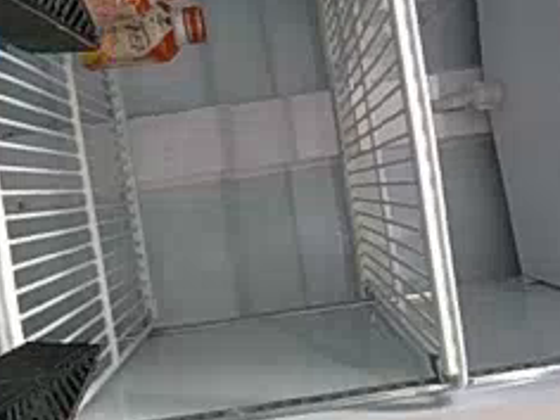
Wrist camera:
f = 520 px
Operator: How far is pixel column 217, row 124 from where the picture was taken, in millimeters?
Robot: 659
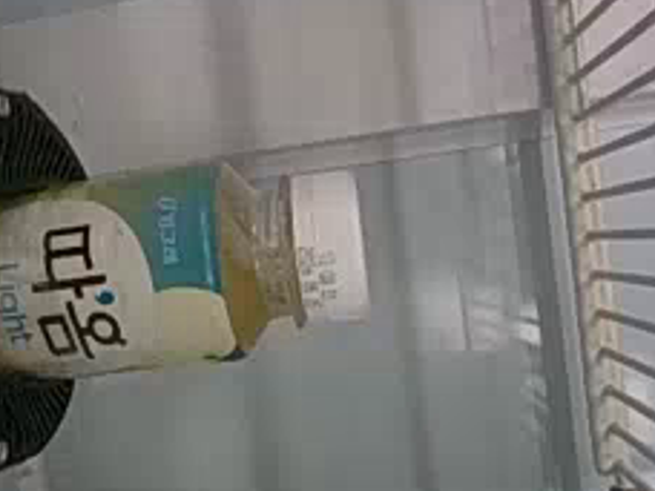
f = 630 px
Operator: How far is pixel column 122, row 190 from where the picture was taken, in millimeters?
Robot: 150
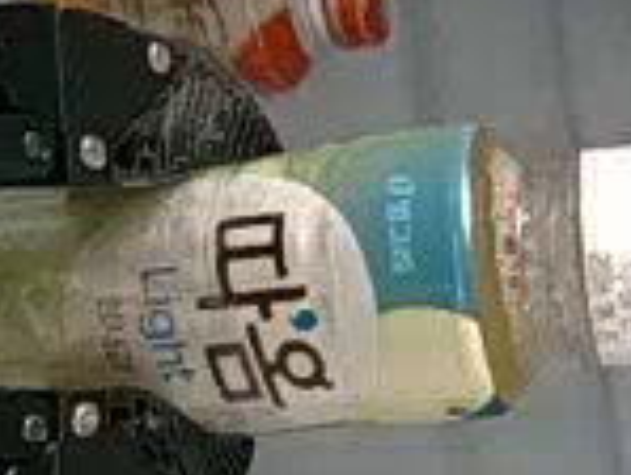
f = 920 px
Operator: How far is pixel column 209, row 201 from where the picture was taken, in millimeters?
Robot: 160
